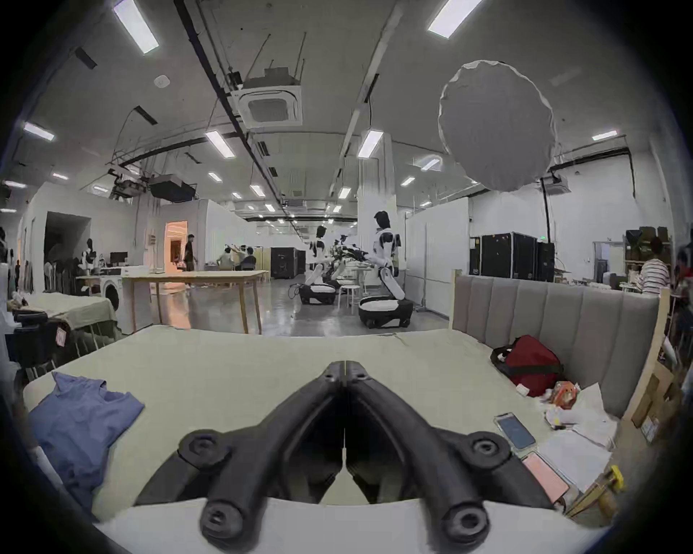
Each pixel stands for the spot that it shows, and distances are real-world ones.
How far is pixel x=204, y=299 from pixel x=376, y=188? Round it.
About 5.7m.
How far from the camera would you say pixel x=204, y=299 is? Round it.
4.3m from the camera.
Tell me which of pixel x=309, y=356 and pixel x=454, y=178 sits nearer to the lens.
The nearer one is pixel x=309, y=356.
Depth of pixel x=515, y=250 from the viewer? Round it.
Looks like 3.0m.
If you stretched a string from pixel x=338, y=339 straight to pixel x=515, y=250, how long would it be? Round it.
Straight line: 3.9m.
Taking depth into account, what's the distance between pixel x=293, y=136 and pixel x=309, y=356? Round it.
About 7.0m.
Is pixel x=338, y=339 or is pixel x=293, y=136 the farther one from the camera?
Pixel x=293, y=136 lies farther out.
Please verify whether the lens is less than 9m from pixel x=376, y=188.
Yes
